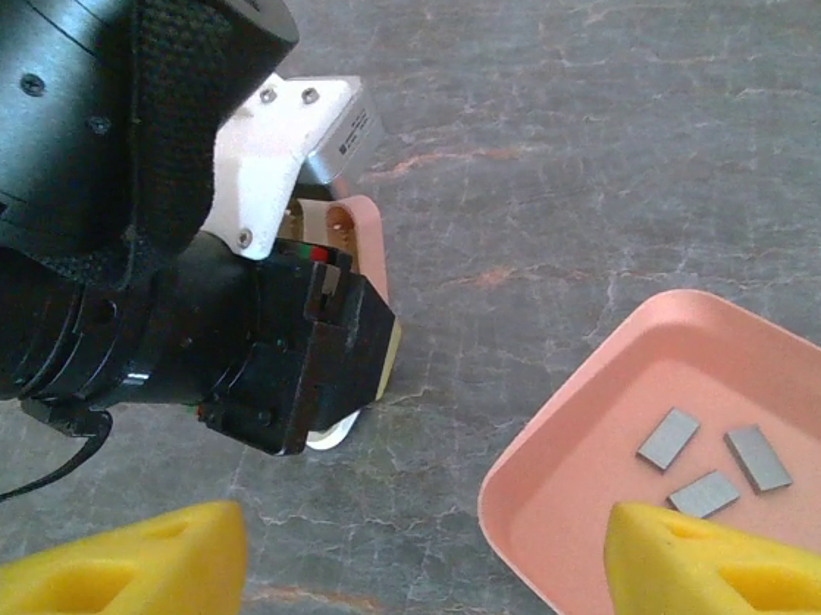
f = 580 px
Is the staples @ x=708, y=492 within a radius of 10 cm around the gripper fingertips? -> No.
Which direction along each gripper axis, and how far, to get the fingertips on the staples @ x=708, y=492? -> Right by 10.8 cm, down by 8.4 cm, forward by 9.7 cm.
